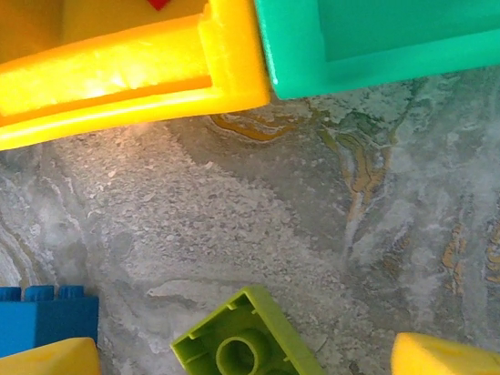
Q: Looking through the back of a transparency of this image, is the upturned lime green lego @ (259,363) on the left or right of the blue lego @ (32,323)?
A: Left
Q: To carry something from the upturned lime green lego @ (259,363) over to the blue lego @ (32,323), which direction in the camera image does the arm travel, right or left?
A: Left
